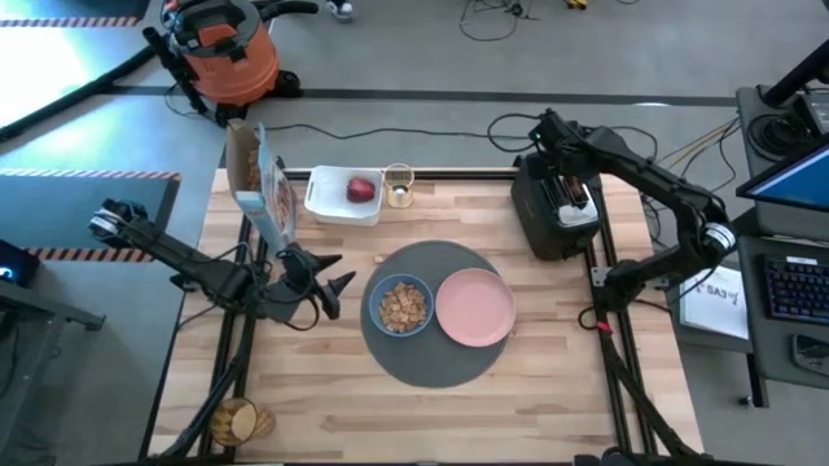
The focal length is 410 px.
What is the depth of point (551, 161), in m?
0.919
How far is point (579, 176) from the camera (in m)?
0.795
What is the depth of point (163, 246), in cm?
71.9
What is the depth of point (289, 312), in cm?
71.1
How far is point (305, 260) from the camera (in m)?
0.772
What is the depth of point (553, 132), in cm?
79.7
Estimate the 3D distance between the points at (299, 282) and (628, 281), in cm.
68.4
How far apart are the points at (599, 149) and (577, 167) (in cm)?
7.6
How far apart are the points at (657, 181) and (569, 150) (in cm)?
15.6
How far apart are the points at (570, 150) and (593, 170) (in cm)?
5.5
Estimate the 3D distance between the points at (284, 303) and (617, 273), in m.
0.691
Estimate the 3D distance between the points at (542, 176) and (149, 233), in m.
0.787
